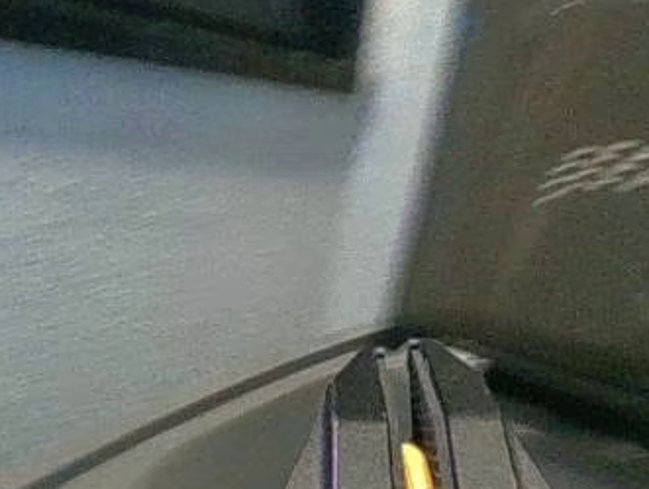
distance camera to the surface at (108, 228) ... 480 millimeters
the surface at (48, 10) vs the surface at (308, 486) nearer camera ... the surface at (308, 486)
measured depth of the surface at (499, 67) ... 488 millimeters
depth to the surface at (404, 328) ... 535 millimeters
camera range to the surface at (642, 124) ... 438 millimeters
the surface at (46, 162) camera distance ... 434 millimeters
